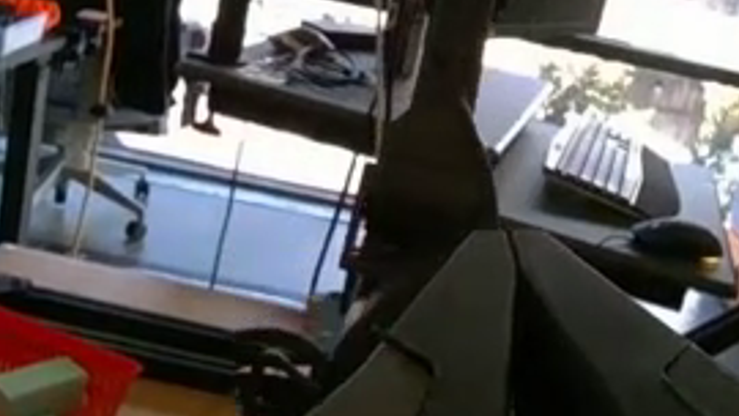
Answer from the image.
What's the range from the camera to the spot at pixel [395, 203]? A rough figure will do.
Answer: about 51 cm
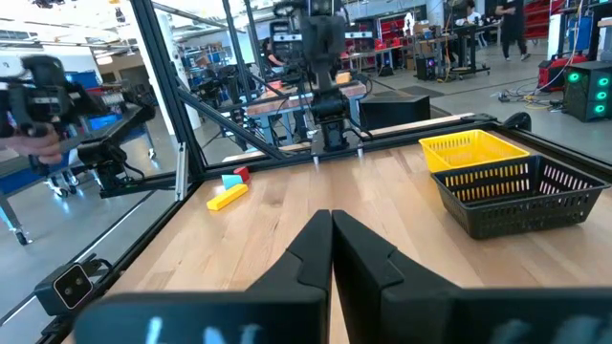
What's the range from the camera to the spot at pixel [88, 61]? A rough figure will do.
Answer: about 412 cm
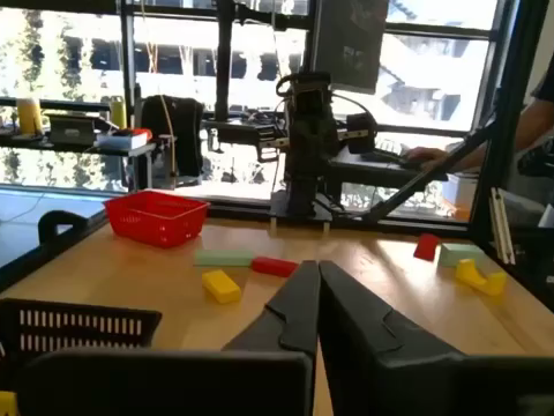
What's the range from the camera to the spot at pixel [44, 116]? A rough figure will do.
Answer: about 235 cm
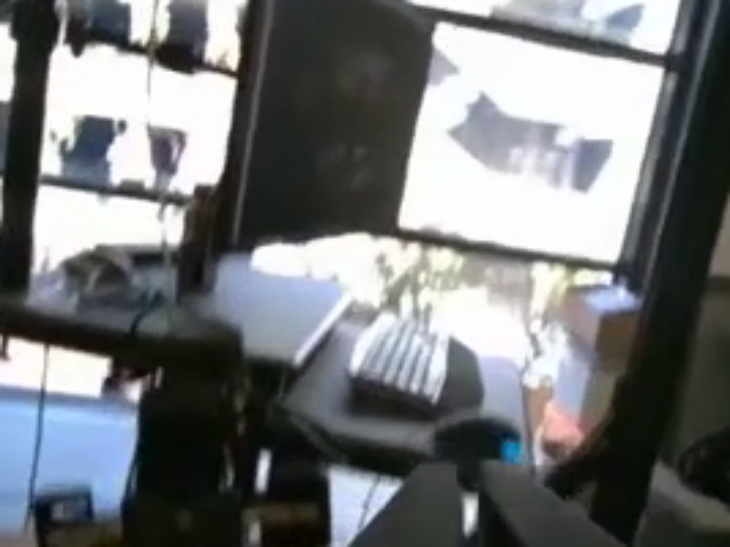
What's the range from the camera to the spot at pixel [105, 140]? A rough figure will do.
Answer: about 331 cm
